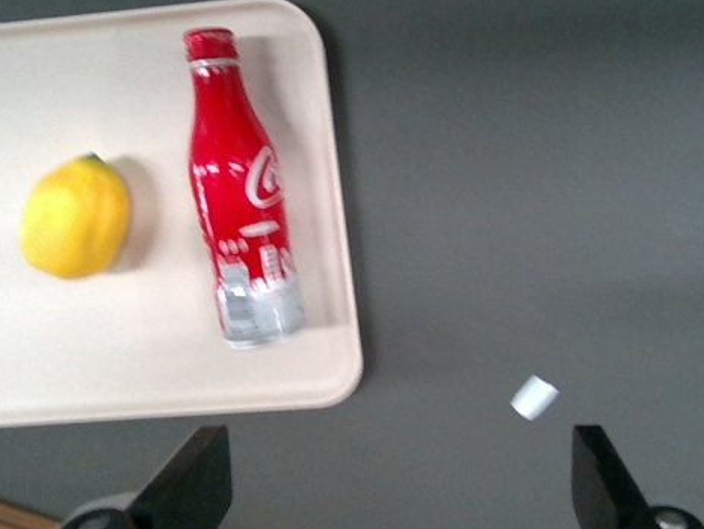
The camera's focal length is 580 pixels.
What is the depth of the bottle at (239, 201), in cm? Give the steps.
True size ≈ 18.4 cm
Edge pixels: (208, 29), (265, 343)
Size in pixels = √((265 − 208)² + (343 − 29)²) = 319 px
Distance = focal length × true size / size in pixels = 580 × 18.4 / 319 = 33.5 cm
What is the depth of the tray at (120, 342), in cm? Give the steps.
True size ≈ 27.4 cm
Edge pixels: (129, 10), (153, 416)
Size in pixels = √((153 − 129)² + (416 − 10)²) = 407 px
Distance = focal length × true size / size in pixels = 580 × 27.4 / 407 = 39.0 cm
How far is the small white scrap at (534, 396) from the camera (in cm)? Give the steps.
True size ≈ 2.9 cm
Edge pixels: (518, 412), (547, 384)
Size in pixels = √((547 − 518)² + (412 − 384)²) = 40 px
Distance = focal length × true size / size in pixels = 580 × 2.9 / 40 = 42.0 cm
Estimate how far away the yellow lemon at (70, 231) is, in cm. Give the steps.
True size ≈ 7.5 cm
Edge pixels: (53, 275), (99, 159)
Size in pixels = √((99 − 53)² + (275 − 159)²) = 125 px
Distance = focal length × true size / size in pixels = 580 × 7.5 / 125 = 34.8 cm
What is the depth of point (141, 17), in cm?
35.5
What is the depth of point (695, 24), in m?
0.352
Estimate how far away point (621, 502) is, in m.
0.105
